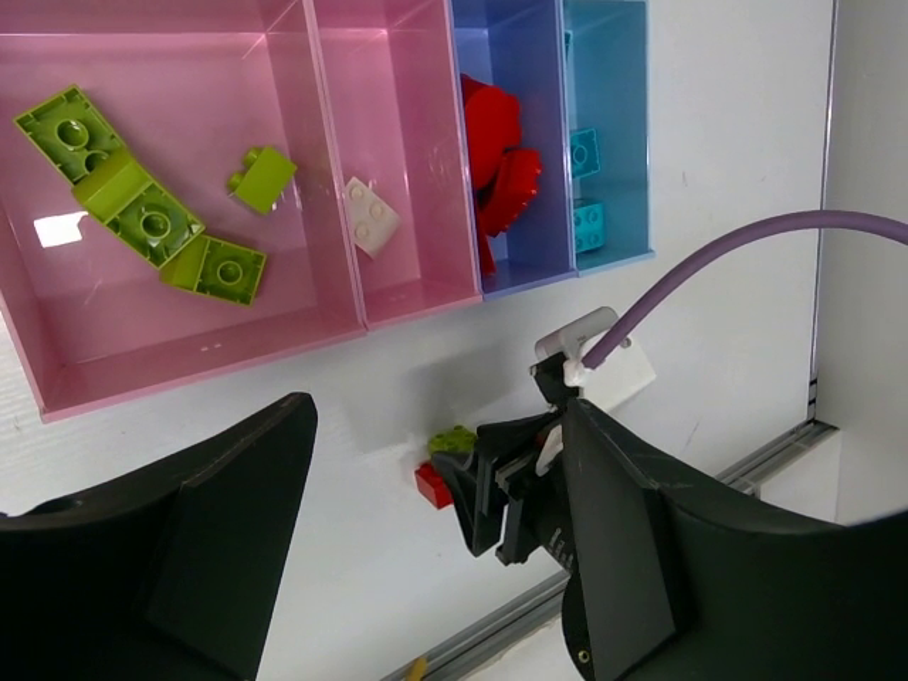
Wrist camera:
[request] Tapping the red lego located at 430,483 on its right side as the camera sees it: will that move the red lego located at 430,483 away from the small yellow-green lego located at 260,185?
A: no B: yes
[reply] A
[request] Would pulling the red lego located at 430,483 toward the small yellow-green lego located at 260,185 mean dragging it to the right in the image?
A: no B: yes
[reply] A
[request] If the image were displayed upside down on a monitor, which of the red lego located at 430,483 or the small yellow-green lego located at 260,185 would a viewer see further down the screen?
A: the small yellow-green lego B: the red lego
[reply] A
